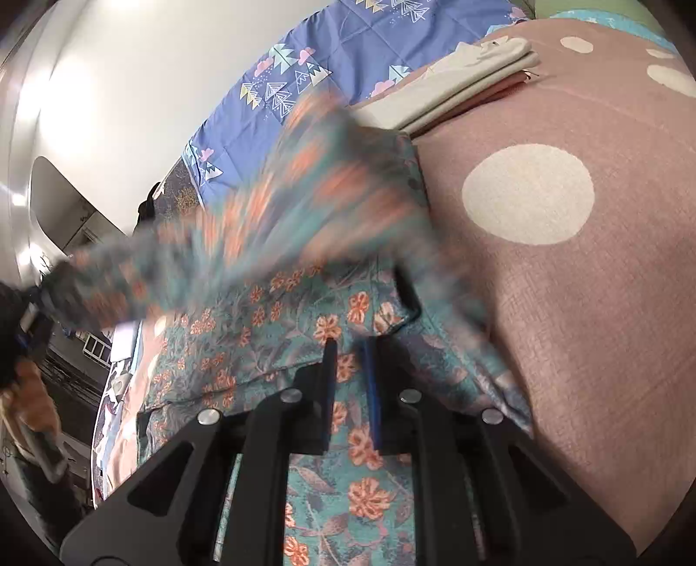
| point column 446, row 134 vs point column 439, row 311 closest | point column 439, row 311 |
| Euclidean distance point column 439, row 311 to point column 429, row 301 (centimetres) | 0.8 |
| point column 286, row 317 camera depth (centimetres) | 17.5 |
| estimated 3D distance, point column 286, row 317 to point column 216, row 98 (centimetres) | 122.9 |
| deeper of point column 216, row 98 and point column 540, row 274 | point column 216, row 98 |
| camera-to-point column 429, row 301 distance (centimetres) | 9.9 |
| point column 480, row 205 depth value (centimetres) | 10.7 |
